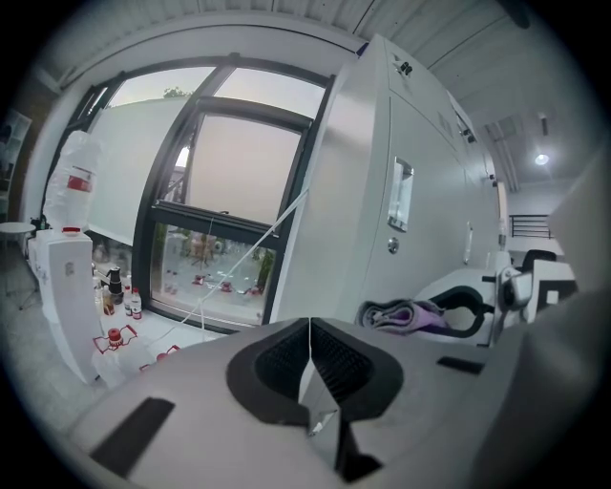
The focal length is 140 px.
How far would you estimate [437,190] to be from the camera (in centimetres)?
20.1

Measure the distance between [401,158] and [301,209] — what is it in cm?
45.1

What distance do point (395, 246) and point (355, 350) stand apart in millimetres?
159

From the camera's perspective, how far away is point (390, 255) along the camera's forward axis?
0.17m

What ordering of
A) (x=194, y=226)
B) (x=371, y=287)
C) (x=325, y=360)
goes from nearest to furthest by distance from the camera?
(x=325, y=360) → (x=371, y=287) → (x=194, y=226)

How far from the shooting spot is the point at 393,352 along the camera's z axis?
0.167 ft

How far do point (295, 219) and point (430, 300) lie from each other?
2.100 feet

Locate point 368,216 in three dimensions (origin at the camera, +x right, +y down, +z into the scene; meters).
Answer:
(0.074, -0.035, 0.163)

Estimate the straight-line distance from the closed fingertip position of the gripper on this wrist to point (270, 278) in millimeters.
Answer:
796

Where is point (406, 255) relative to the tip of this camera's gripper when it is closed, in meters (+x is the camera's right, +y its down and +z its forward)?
(0.134, -0.039, 0.073)

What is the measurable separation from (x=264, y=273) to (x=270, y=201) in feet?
1.88

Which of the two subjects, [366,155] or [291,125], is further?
[291,125]

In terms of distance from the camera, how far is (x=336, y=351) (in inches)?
2.90

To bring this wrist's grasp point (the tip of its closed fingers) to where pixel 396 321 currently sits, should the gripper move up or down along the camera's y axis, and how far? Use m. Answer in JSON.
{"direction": "down", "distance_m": 0.024}

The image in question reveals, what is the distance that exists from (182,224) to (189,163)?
48.9 centimetres

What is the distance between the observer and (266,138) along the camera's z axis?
87.0 centimetres

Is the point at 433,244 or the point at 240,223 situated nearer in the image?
the point at 433,244

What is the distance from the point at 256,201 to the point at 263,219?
13.1cm

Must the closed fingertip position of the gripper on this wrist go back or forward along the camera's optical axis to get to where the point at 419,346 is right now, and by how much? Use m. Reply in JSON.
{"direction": "back", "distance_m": 0.060}

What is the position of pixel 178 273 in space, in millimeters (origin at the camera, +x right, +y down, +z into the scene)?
(-1061, 230, 936)

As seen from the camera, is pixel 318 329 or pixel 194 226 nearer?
pixel 318 329

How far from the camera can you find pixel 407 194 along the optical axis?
179mm

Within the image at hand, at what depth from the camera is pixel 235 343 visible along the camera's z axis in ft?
0.20

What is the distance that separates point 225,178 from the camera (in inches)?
34.59

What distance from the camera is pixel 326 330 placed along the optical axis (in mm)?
88

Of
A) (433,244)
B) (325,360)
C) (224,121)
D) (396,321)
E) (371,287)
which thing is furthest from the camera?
(224,121)

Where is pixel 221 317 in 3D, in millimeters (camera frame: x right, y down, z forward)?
(-623, 525, 896)
